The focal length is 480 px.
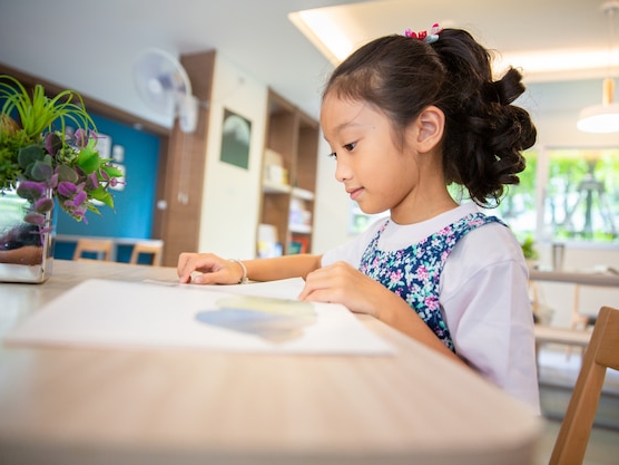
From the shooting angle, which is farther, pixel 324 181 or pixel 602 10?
pixel 324 181

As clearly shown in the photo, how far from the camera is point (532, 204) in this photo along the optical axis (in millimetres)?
5800

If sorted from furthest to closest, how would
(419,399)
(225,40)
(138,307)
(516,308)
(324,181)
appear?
(324,181) > (225,40) > (516,308) > (138,307) > (419,399)

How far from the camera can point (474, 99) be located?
3.11 ft

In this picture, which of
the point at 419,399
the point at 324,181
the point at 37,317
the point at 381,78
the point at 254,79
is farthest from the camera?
the point at 324,181

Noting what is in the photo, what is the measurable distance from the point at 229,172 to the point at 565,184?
395 centimetres

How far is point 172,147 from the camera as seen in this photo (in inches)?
167

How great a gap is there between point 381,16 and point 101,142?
4804 mm

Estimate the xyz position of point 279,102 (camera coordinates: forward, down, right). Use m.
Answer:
(5.27, -1.41, -0.32)

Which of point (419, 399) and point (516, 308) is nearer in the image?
point (419, 399)

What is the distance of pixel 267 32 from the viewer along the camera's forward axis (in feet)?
12.5

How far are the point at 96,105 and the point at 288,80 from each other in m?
2.88

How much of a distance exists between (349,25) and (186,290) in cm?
403

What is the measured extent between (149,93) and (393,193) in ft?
10.6

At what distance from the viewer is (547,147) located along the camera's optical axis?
226 inches

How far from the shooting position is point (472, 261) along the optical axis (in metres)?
0.73

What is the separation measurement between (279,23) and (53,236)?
10.8 feet

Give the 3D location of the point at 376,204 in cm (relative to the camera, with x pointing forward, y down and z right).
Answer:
(93, -5, 13)

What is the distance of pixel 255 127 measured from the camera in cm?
486

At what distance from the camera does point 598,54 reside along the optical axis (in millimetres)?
4206

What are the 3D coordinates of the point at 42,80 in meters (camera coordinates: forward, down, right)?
(5.65, -1.74, -3.07)

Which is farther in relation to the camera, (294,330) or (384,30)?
(384,30)

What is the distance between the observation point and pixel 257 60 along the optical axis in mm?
4378
